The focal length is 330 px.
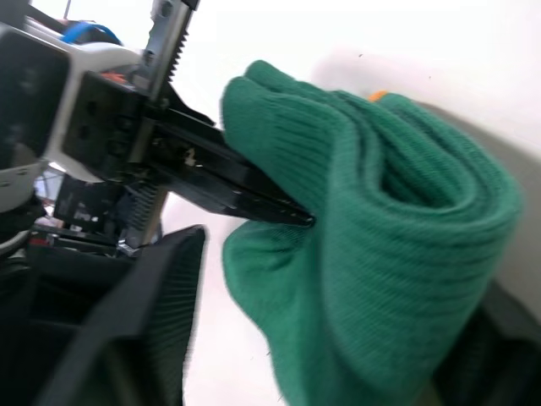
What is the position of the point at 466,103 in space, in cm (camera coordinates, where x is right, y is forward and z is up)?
(5.9, 9.7, 3.0)

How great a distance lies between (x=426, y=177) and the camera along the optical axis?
7.1 cm

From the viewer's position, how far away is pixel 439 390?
0.231 ft

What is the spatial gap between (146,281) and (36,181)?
10.5cm

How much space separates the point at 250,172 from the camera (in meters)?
0.123

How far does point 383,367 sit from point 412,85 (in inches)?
3.74

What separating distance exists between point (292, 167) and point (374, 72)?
0.065 m

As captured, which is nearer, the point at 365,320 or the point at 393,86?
the point at 365,320

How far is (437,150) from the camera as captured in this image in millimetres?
73

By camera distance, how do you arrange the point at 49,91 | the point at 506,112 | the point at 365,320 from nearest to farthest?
the point at 365,320, the point at 506,112, the point at 49,91

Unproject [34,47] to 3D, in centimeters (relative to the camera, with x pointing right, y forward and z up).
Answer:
(-7.3, 10.2, 4.9)

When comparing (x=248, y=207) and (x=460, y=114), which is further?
(x=248, y=207)

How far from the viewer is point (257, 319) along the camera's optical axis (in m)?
0.124

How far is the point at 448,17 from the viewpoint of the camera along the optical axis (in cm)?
11.1

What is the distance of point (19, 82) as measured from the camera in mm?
103

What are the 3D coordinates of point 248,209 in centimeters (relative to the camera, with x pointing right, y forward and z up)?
(-0.8, 12.6, -0.2)

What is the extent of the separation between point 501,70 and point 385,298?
7.8 cm

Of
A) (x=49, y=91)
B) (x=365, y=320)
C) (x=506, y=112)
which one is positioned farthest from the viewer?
(x=49, y=91)

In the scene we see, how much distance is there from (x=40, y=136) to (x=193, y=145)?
0.173ft

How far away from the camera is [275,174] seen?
11.1 cm

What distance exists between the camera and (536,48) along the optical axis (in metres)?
0.087

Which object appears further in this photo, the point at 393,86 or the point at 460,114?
the point at 393,86
